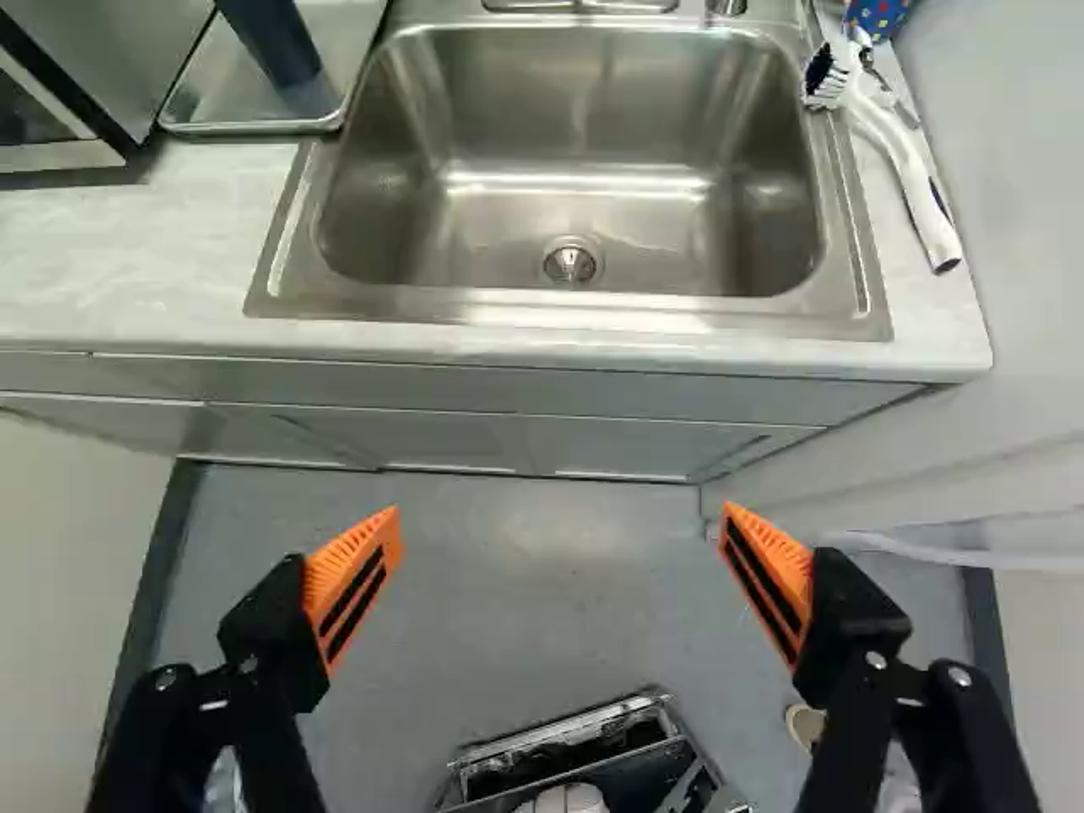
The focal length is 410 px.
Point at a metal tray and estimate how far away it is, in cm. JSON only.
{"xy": [204, 102], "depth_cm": 45.8}
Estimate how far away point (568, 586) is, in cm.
109.6
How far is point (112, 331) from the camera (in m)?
0.39
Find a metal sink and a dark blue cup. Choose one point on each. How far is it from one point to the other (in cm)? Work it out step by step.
Metal sink: at (558, 312), depth: about 38.5 cm
Dark blue cup: at (273, 38), depth: about 42.9 cm
Difference in the image plane: about 44.6 cm
Depth difference = 42.9 - 38.5 = 4.4 cm
Straight-line distance = sqrt(difference in the image plane^2 + depth difference^2) = sqrt(44.6^2 + 4.4^2) = 44.8 cm
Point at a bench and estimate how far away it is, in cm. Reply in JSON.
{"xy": [102, 254], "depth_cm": 41.9}
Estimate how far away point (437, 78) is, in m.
0.57
